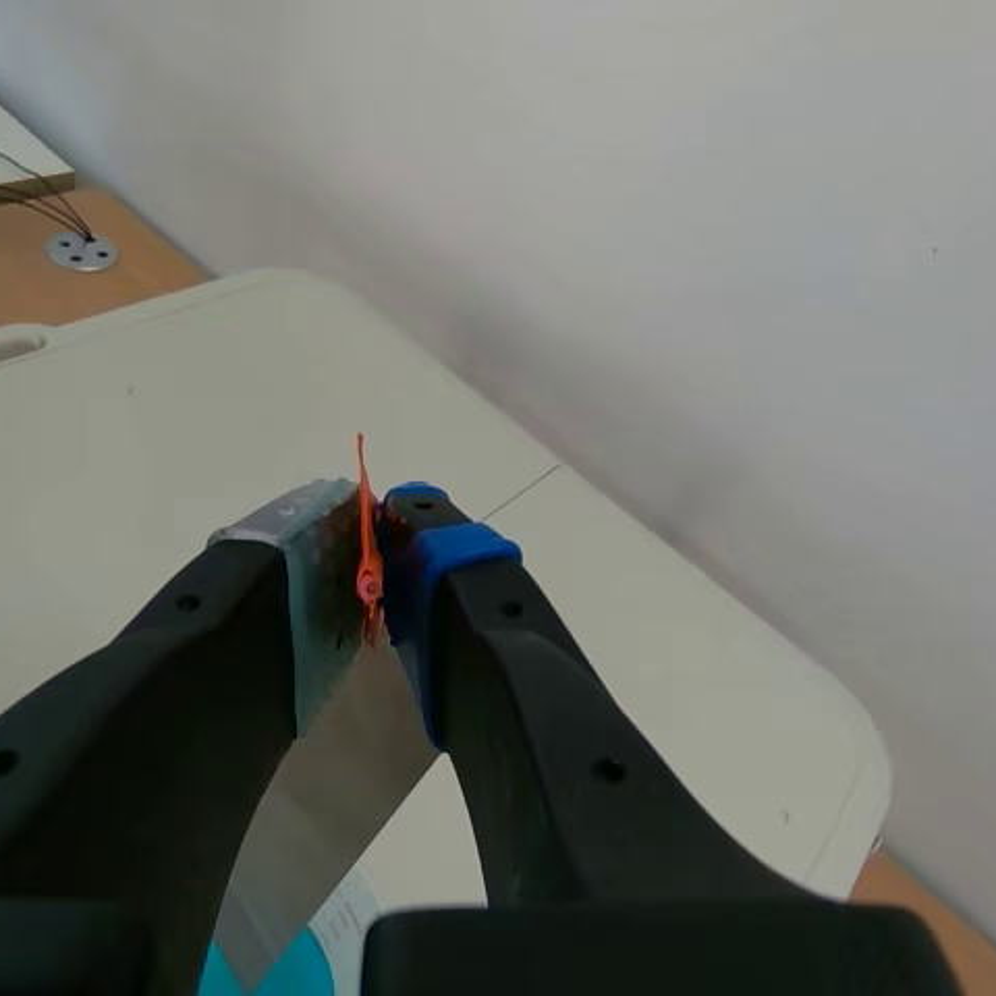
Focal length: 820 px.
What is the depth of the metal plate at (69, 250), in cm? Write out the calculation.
True size: about 7.3 cm
Opposite edges: (46, 250), (116, 256)
Size in the image = sqrt((116 - 46)^2 + (256 - 250)^2) = 70 px
Depth = focal length * true size / size in the image = 820 * 7.3 / 70 = 85.5 cm
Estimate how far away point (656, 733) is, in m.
0.43
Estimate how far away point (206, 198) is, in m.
0.89
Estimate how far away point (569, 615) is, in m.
0.47
